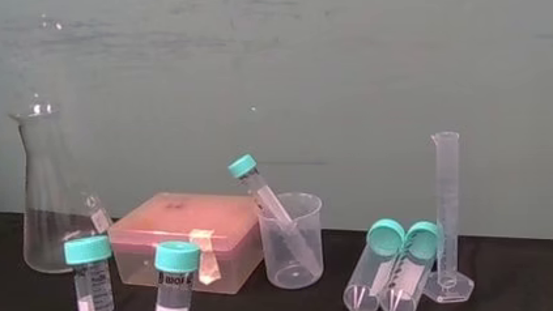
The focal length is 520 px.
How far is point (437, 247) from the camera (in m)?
0.450
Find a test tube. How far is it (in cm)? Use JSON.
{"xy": [386, 237], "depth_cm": 46.9}
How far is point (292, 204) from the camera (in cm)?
45.3
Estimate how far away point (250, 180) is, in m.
0.431
